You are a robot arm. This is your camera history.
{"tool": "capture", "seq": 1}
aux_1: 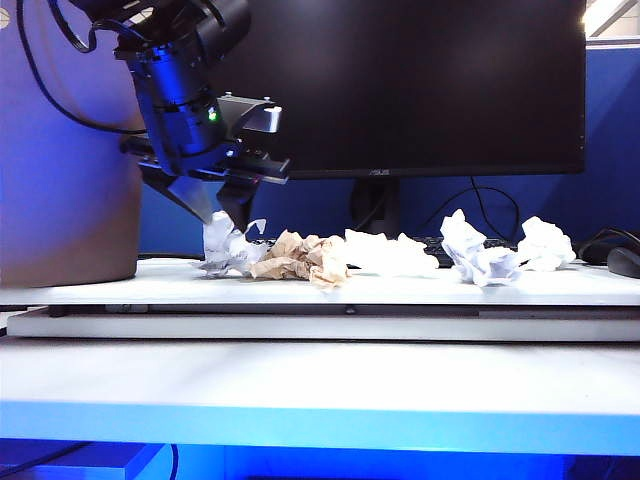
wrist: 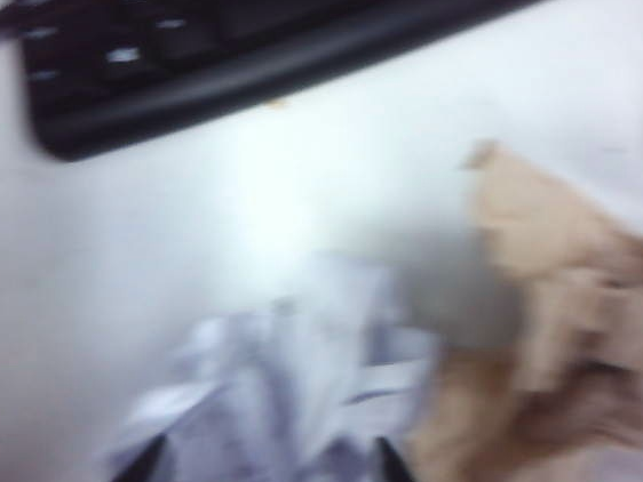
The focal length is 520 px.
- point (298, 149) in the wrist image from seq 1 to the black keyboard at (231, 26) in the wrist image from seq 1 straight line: 1.9 inches
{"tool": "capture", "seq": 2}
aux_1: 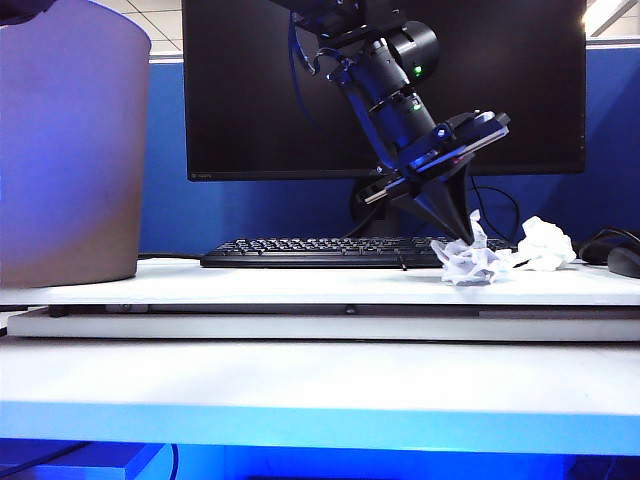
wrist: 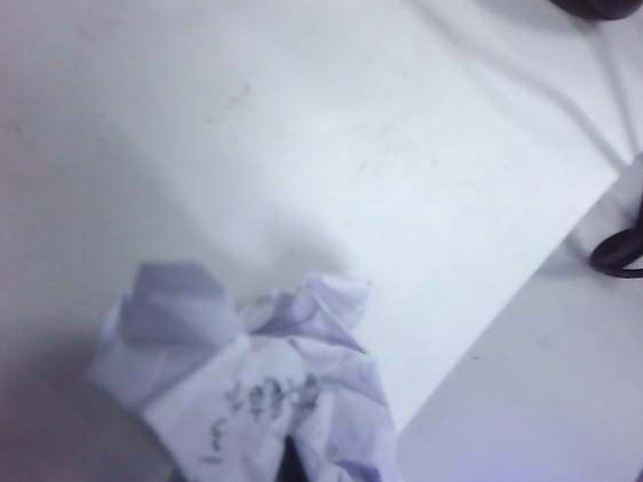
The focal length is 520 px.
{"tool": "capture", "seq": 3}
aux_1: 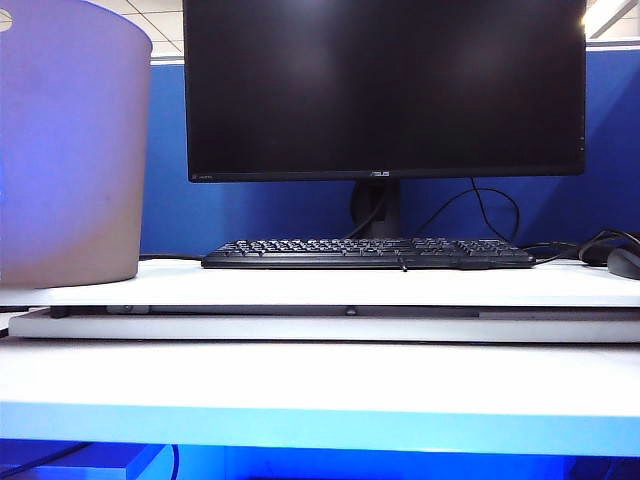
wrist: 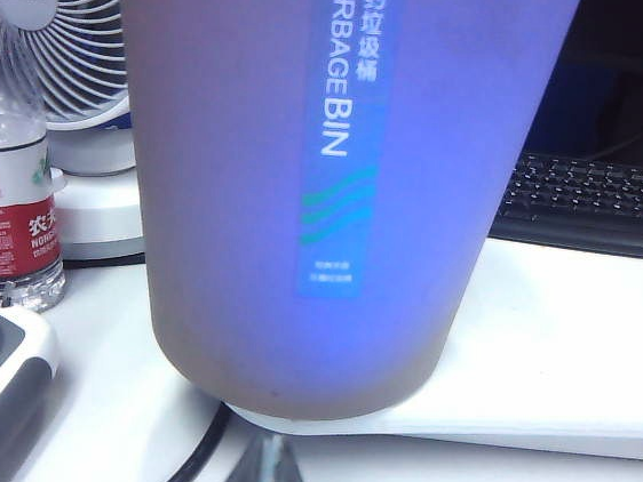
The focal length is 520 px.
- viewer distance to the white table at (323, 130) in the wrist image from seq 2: 5.8 inches
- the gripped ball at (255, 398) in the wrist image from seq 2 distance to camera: 3.7 inches
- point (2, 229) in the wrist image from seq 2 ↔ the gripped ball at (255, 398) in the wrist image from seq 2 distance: 3.0 inches
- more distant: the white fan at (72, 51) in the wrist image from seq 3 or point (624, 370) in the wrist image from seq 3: The white fan at (72, 51) in the wrist image from seq 3
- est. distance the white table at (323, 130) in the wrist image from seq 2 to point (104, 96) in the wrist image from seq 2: 2.3 inches
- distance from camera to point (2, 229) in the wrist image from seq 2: 4.8 inches
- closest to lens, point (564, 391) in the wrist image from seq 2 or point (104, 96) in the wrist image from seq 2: Point (104, 96) in the wrist image from seq 2
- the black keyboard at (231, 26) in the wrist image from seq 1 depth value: 7.0 inches
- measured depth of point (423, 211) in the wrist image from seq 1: 6.5 inches
